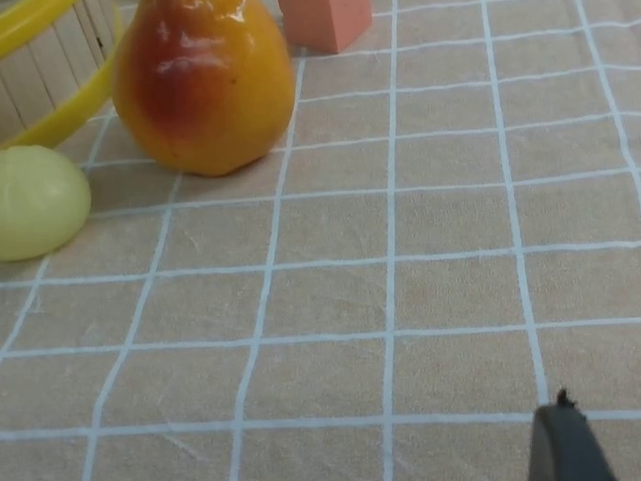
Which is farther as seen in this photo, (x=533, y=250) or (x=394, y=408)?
(x=533, y=250)

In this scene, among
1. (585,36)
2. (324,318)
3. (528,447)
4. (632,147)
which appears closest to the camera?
(528,447)

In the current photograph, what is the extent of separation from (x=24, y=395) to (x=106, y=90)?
200mm

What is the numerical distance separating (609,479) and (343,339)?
204mm

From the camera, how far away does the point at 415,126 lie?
385 millimetres

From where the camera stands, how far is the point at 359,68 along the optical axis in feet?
1.420

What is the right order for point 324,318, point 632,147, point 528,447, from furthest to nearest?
point 632,147, point 324,318, point 528,447

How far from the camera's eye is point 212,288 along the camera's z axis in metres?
0.325

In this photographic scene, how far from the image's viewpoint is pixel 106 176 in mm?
396

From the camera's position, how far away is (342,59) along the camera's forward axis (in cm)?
44.2

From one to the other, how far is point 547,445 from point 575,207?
0.796 ft

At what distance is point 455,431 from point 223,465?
0.246 ft

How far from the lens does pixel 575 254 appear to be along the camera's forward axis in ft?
1.010

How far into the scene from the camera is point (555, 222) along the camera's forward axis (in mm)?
322

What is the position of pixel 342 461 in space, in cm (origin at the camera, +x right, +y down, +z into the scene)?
(0.7, 6.9, 25.6)

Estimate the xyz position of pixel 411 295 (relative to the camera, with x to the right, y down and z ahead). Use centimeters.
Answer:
(3.4, 2.1, 30.5)

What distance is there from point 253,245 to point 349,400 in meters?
0.092

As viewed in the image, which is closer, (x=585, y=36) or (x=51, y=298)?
(x=51, y=298)

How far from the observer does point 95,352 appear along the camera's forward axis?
0.310m

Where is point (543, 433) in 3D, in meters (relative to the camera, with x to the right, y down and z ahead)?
(0.028, 0.024, 0.102)

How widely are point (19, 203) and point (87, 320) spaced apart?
2.36 inches

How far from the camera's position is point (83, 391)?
0.296 m
